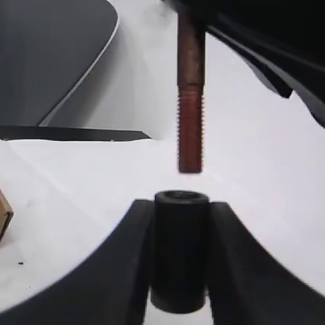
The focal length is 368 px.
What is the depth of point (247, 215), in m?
0.625
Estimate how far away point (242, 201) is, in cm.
68.0
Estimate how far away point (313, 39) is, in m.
0.109
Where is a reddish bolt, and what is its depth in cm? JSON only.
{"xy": [191, 110], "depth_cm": 11.8}
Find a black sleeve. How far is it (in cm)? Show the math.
Location: (180, 253)
Opposite edges: (178, 313), (182, 191)
Size in the image = √((182 - 178)² + (313 - 191)²) = 122 px
True size ≈ 3.5 cm
Depth = focal length · true size / size in the image = 368 · 3.5 / 122 = 10.6 cm
